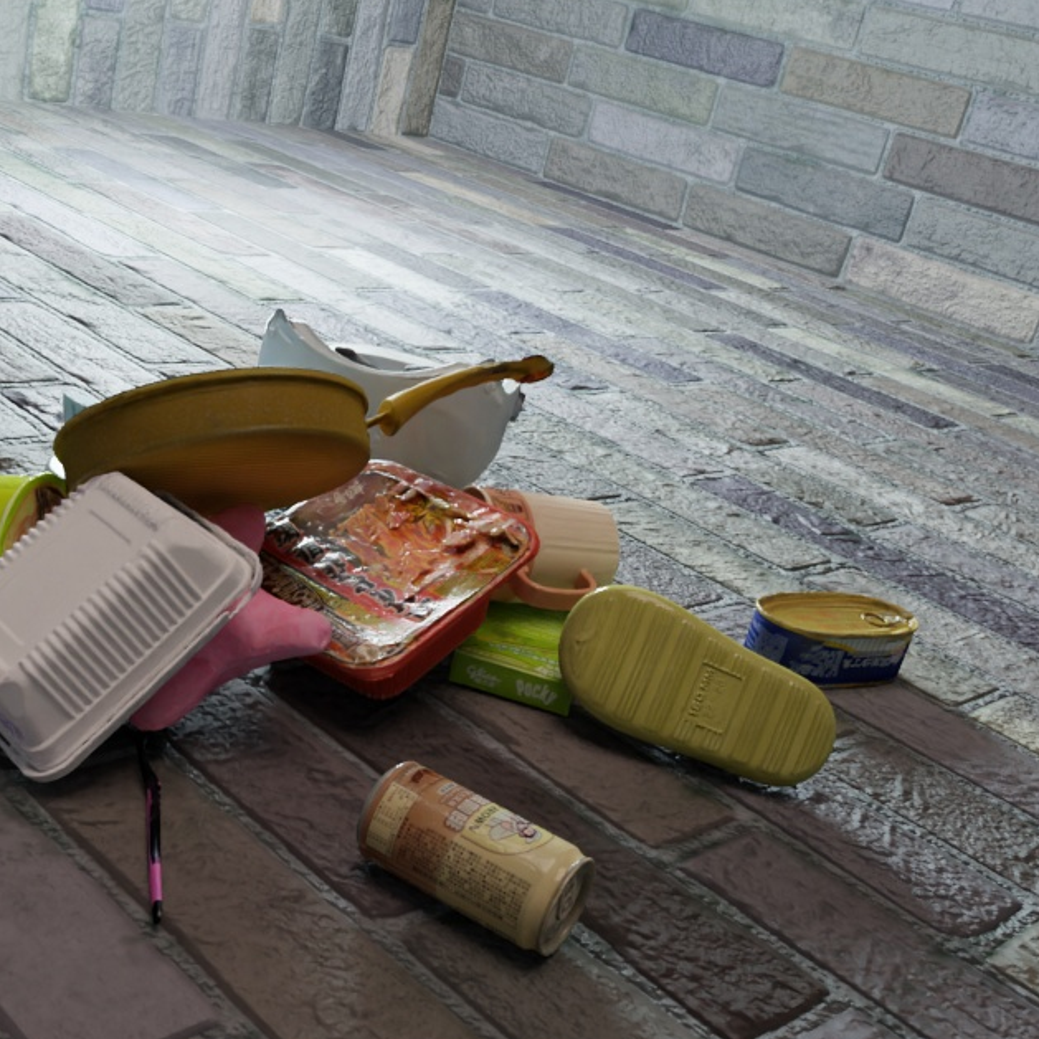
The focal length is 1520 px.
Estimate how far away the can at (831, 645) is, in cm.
117.5
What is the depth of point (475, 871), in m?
0.76
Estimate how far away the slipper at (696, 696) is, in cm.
100.8
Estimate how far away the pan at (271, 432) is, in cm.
98.3
